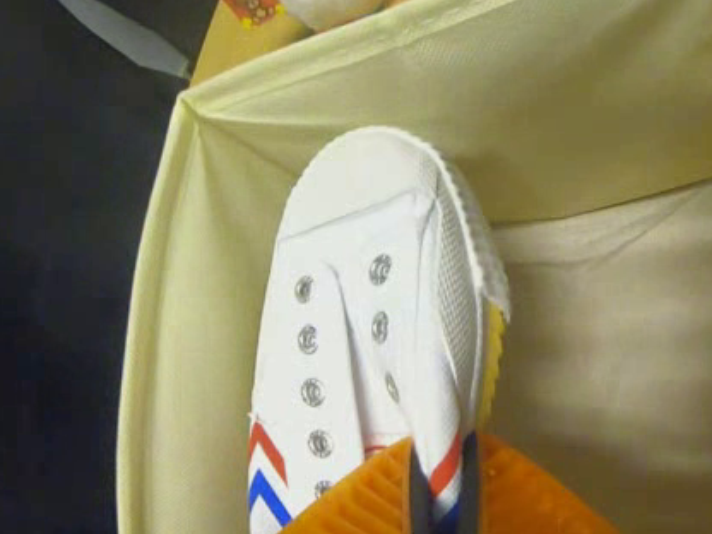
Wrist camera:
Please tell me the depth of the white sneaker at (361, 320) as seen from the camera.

The depth is 0.151 meters.

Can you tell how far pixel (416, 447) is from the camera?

0.126 meters or so.

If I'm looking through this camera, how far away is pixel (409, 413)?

Looks like 0.131 meters.

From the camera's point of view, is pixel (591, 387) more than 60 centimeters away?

no

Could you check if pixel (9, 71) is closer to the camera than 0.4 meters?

no

